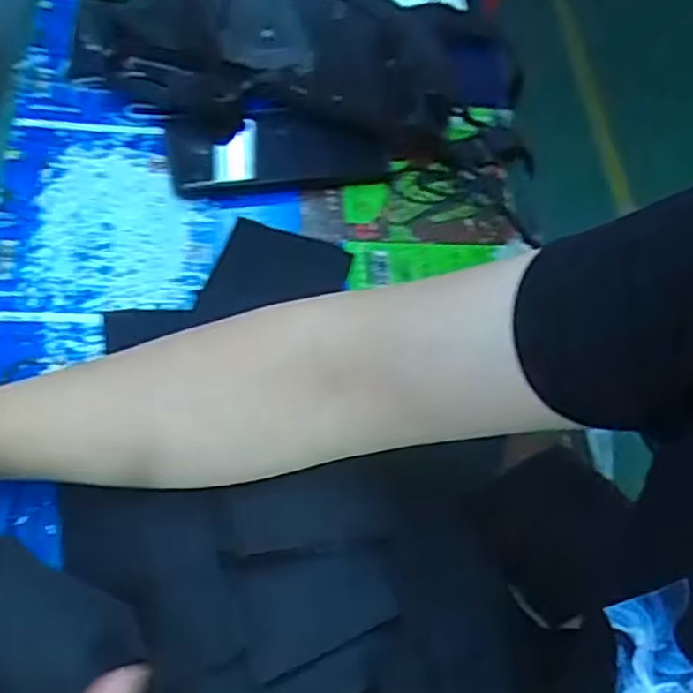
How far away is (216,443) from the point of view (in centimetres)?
33.7

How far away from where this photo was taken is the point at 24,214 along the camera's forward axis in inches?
18.74

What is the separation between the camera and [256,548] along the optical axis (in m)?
0.332

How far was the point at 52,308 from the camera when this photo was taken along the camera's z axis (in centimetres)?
43.9

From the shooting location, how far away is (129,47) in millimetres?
555

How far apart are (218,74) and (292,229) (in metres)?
0.142

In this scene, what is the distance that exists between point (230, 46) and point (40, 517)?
38.0cm

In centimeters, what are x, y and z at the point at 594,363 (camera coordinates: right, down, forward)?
(8.6, 0.8, 26.0)

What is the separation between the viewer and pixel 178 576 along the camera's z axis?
1.042 ft

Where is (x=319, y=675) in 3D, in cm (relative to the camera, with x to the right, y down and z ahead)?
(-1.3, 15.2, 30.8)

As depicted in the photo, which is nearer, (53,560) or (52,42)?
(53,560)

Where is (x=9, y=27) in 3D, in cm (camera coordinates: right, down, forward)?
(-27.8, -25.7, 59.3)

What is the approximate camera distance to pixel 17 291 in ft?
1.447

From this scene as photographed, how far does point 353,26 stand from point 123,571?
1.418 ft

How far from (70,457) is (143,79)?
327 mm

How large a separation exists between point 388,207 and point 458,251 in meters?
0.059

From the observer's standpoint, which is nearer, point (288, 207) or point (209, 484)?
point (209, 484)

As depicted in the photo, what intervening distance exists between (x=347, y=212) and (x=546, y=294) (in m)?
0.272

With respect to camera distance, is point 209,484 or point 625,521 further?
point 625,521

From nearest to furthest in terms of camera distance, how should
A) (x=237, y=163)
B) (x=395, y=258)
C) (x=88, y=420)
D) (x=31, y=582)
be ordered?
(x=31, y=582) < (x=88, y=420) < (x=395, y=258) < (x=237, y=163)

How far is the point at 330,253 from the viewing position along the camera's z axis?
501mm

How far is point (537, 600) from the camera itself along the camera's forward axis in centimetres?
38.4

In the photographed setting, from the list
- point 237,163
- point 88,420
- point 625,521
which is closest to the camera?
point 88,420
